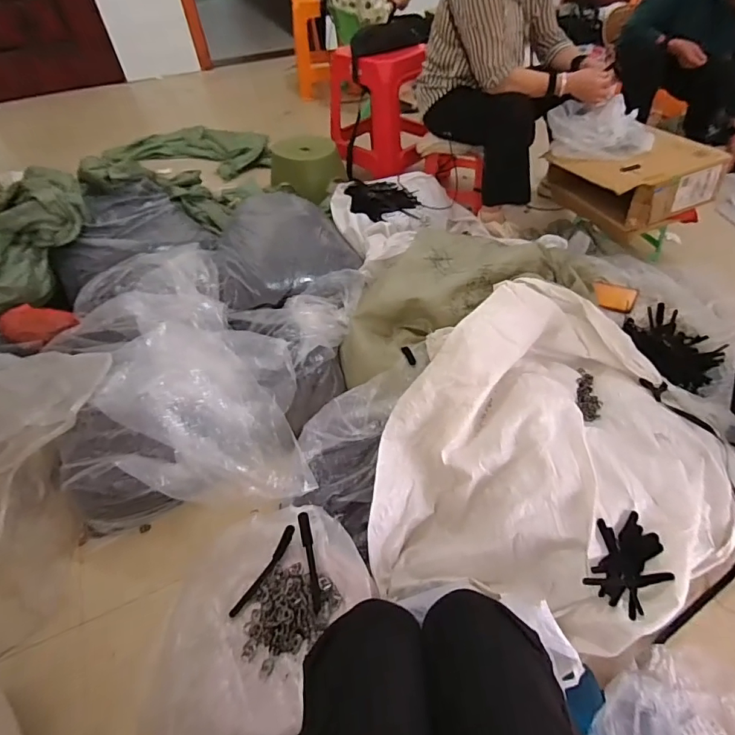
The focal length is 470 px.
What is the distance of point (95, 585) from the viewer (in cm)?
90.1

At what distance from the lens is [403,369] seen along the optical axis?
40.37 inches

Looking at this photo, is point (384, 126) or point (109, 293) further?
point (384, 126)

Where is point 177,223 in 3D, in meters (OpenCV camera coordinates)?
(-0.622, -0.476, 1.619)

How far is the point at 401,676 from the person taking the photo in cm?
43.2

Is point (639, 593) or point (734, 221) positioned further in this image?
point (734, 221)

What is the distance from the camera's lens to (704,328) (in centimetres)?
115.5

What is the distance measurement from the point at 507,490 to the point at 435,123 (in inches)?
50.20

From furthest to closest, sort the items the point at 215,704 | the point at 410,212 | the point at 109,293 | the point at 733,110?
1. the point at 733,110
2. the point at 410,212
3. the point at 109,293
4. the point at 215,704

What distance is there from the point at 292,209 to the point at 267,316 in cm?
47.6

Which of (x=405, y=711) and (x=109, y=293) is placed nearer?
(x=405, y=711)

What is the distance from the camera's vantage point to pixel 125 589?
0.920 m

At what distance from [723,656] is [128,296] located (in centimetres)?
148.2

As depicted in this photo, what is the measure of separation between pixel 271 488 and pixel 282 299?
1.988ft

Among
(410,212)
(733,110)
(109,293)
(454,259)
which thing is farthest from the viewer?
(733,110)

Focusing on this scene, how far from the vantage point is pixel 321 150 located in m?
1.751

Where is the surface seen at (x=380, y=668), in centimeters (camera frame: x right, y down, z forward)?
(1.3, 28.0, 43.1)

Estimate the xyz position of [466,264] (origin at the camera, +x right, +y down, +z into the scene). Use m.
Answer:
(0.243, -0.248, 1.125)

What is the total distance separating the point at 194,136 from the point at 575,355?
202.8 cm

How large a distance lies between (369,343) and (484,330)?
28.0 cm

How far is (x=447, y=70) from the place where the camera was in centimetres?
146.8

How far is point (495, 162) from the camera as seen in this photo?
1445 millimetres

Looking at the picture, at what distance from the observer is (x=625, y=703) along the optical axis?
593 mm
